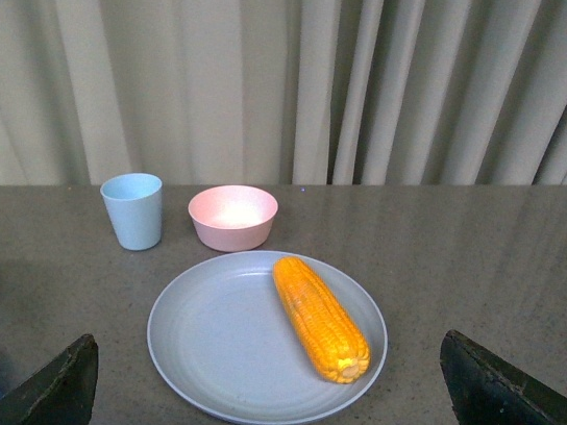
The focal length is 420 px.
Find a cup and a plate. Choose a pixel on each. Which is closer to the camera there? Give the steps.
Cup: at (140, 204), depth: about 50.2 cm
Plate: at (225, 347), depth: about 39.9 cm
Compare the depths: 39.9 < 50.2
Closer to the camera: plate
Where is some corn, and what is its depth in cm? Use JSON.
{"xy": [336, 347], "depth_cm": 34.4}
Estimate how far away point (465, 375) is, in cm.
9.0
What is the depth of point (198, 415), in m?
0.34
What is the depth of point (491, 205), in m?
0.65
